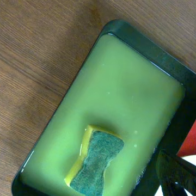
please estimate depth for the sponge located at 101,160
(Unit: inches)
9.9 in
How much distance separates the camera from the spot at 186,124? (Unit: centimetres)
28.8 cm
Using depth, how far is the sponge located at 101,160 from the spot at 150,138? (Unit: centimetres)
9.8 cm
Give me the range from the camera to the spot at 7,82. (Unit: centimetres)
23.2 cm
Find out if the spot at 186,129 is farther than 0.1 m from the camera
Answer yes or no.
yes
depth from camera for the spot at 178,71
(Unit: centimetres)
29.0 cm
